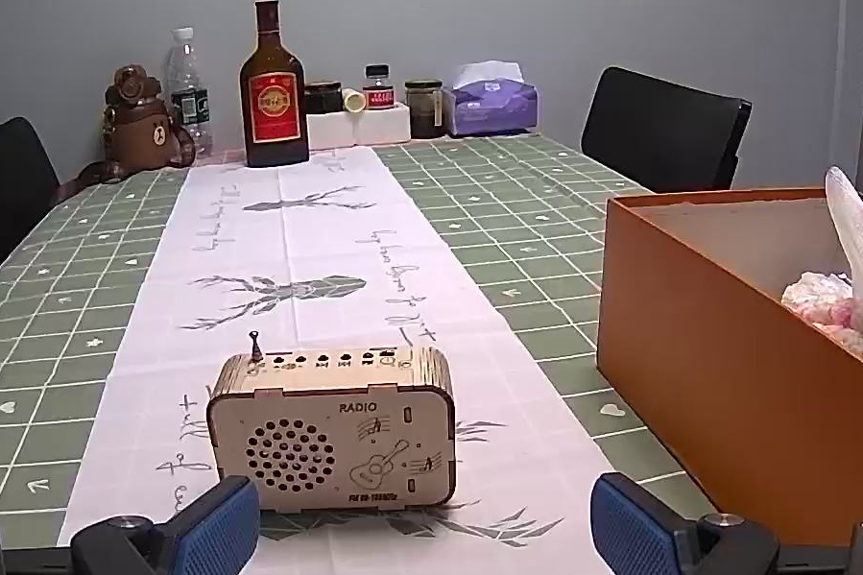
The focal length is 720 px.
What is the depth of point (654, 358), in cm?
39.2
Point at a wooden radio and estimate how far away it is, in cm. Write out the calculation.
Location: (348, 427)
Edges: (208, 422), (454, 422)
Size in pixels = 454 − 208 = 246 px
Real size ≈ 11.4 cm
Depth = focal length × real size / size in pixels = 720 × 11.4 / 246 = 33.4 cm
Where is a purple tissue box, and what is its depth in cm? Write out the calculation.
Location: (497, 107)
Edges: (444, 110), (537, 104)
Size in pixels = √((537 − 444)² + (110 − 104)²) = 93 px
Real size ≈ 16.1 cm
Depth = focal length × real size / size in pixels = 720 × 16.1 / 93 = 124.6 cm
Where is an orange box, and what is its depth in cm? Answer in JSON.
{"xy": [796, 436], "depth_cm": 27.0}
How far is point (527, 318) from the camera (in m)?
0.547
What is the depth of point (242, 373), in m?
0.333
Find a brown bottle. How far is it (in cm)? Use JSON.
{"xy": [274, 107], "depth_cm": 102.4}
